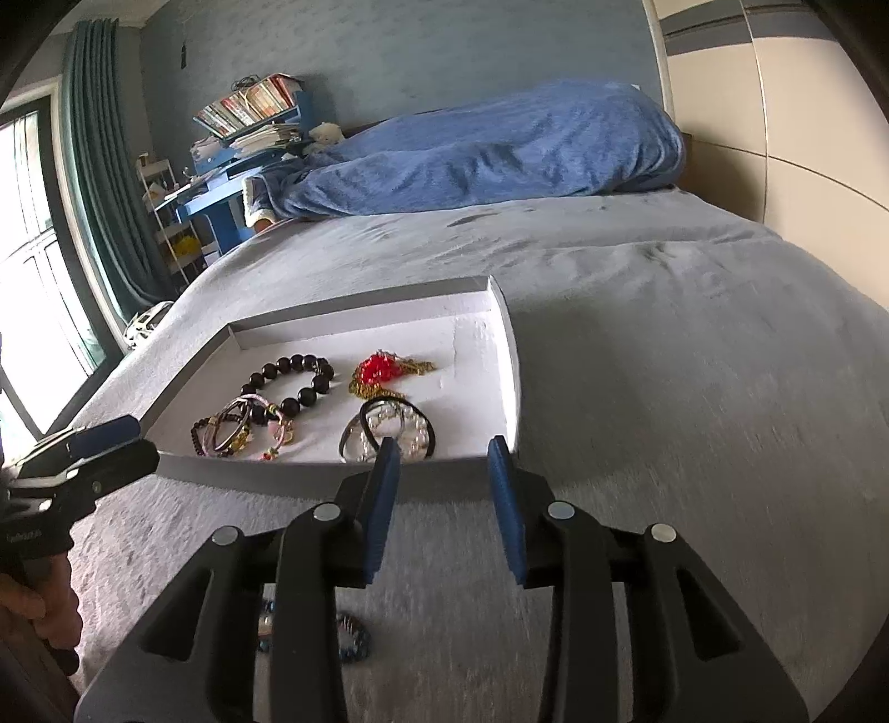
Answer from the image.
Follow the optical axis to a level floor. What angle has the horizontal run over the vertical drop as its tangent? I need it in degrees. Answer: 55 deg.
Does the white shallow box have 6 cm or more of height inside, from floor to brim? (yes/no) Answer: No.
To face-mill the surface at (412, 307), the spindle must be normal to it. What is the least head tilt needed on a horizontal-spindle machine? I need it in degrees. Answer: 10 deg.
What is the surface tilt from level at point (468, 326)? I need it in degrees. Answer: 2 deg.
